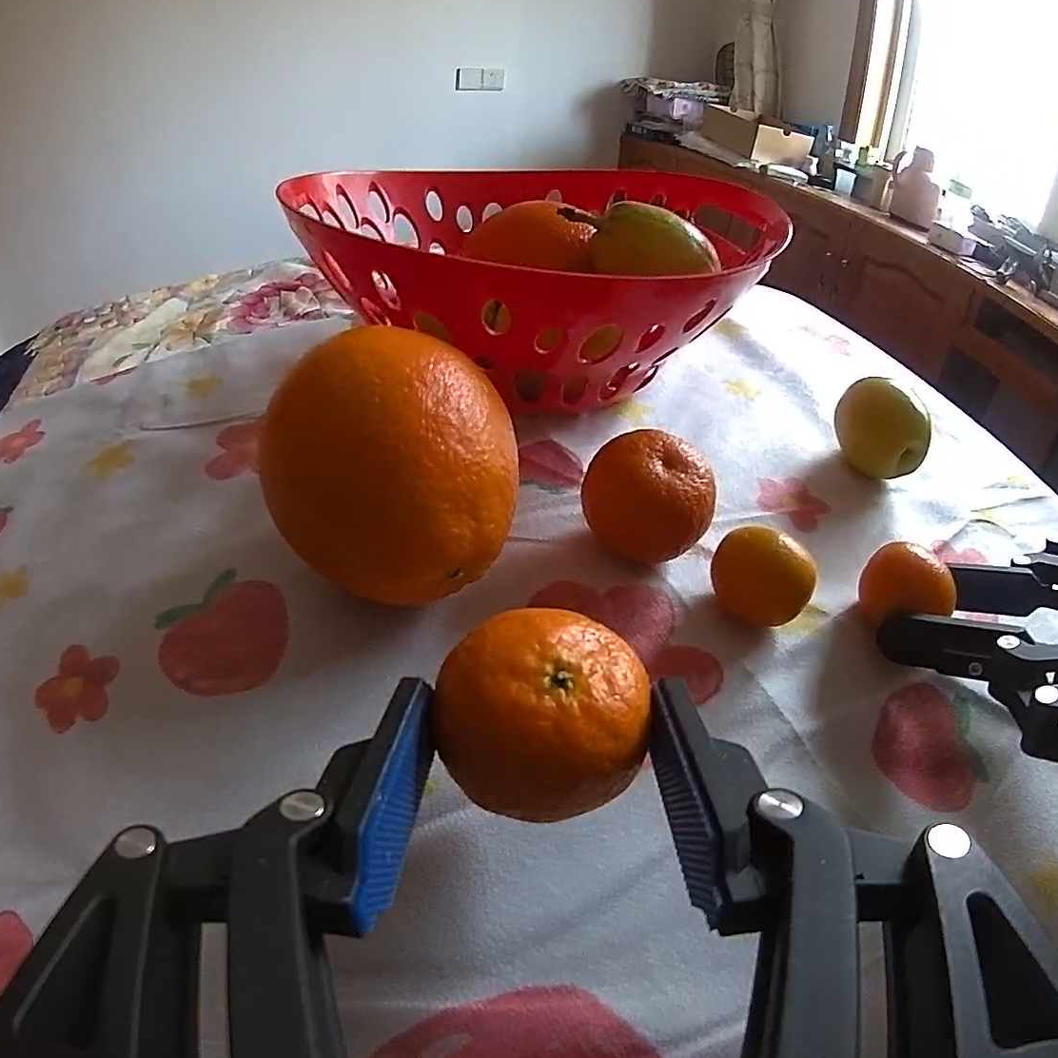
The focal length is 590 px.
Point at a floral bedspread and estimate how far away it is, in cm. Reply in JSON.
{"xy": [93, 343], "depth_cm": 81.4}
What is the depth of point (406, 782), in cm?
9.3
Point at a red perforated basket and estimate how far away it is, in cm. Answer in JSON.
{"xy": [558, 340], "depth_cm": 20.0}
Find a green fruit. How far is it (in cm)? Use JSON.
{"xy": [637, 241], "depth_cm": 24.2}
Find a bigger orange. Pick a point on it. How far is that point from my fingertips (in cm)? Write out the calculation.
Where the fingertips would meet: pixel (546, 696), depth: about 13.1 cm
Bigger orange: pixel (389, 460), depth: about 14.0 cm
Forward = object depth - fingertip depth = 14.0 - 13.1 = 0.9 cm
Right of the fingertips: about -3.9 cm
Down from the fingertips: about -5.6 cm
Distance = sqrt(forward^2 + right^2 + down^2) = sqrt(0.9^2 + (-3.9)^2 + (-5.6)^2) = 6.9 cm
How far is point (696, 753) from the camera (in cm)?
9.0
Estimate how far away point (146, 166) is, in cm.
125.1
